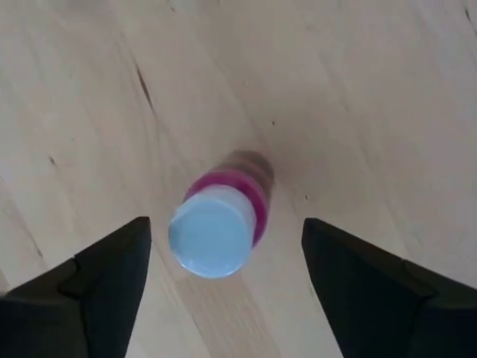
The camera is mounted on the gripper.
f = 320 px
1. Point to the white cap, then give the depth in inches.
[210, 234], 4.0 inches
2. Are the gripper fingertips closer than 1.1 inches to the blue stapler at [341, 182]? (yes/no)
Blue stapler not found.
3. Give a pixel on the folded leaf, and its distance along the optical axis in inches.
No folded leaf in this image.
